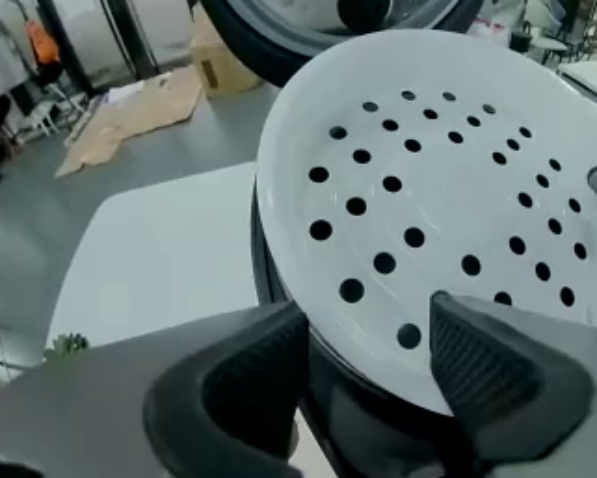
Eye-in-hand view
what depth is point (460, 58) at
5.3 inches

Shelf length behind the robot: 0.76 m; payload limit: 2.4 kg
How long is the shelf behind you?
The shelf behind me is 0.76 m long.

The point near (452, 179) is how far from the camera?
5.5 inches

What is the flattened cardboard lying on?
The flattened cardboard is lying on the grey floor.

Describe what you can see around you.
A white round piece with many dark holes is close to your gripper's two dark fingers, above a dark, rounded object. A white surface sits behind it, and a dark ring-shaped object is at the top. In the background there is a grey floor with flattened cardboard, a cardboard box and something orange.

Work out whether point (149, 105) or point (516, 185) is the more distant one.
point (149, 105)

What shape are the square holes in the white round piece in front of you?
They're round, not square.

